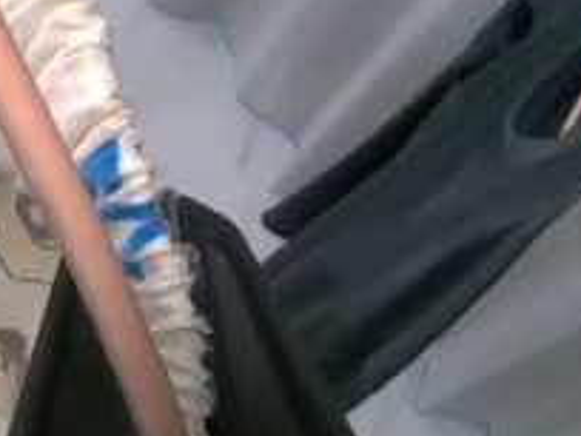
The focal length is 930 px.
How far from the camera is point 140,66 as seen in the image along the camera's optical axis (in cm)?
158.0

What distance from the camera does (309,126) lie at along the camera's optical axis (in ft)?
5.258

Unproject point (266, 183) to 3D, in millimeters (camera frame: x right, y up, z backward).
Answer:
(-47, 57, -1587)

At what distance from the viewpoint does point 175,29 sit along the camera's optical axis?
1.651 m

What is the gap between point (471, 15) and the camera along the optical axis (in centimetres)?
127.5

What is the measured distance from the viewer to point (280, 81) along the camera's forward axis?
1.584m

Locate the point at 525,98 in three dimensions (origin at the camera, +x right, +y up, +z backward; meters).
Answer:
(0.118, 0.062, -0.524)

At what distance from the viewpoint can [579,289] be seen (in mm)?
1354

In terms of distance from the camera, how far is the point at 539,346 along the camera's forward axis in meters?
1.396

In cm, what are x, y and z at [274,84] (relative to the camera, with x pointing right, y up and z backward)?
(-3.3, 22.4, -158.9)

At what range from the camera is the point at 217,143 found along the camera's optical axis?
1.582 m

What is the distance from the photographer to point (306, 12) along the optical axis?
4.899ft
